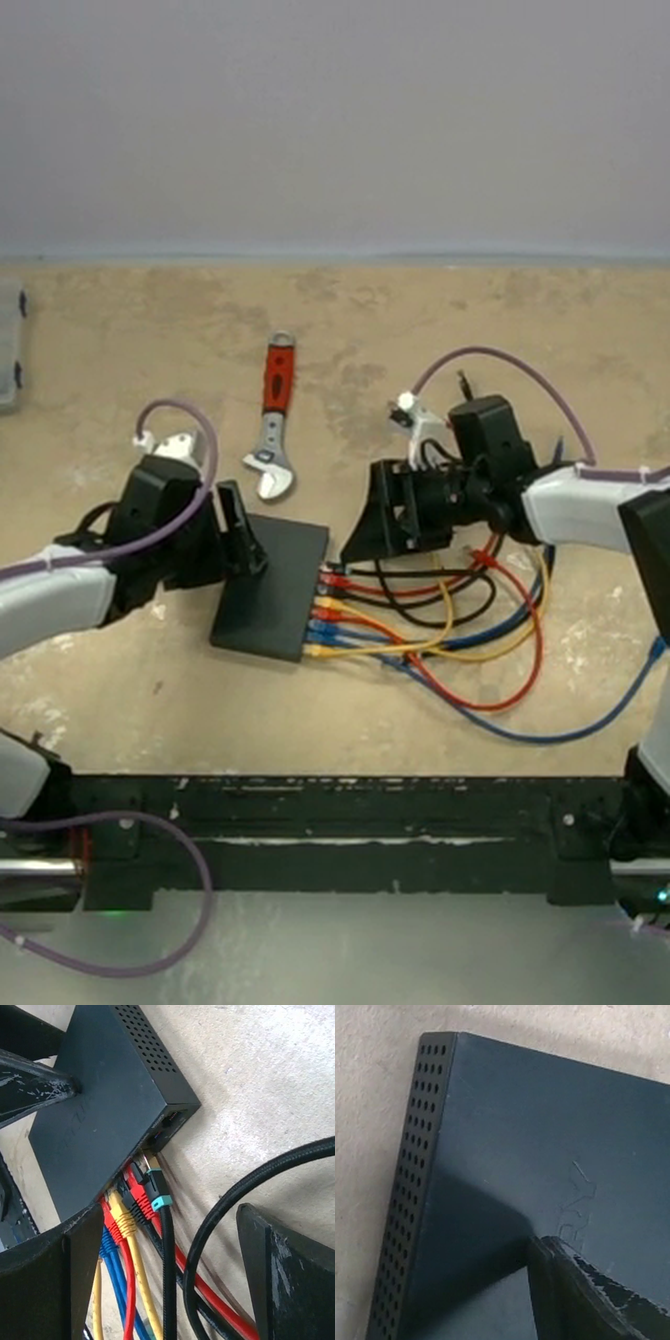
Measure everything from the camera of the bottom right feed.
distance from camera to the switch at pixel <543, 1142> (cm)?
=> around 14.9 cm
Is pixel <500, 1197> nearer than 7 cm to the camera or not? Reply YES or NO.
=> NO
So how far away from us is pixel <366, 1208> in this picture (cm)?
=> around 15.3 cm
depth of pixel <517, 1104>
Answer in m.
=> around 0.142 m
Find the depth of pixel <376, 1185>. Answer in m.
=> around 0.154 m
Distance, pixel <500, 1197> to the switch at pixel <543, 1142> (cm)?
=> around 2.0 cm
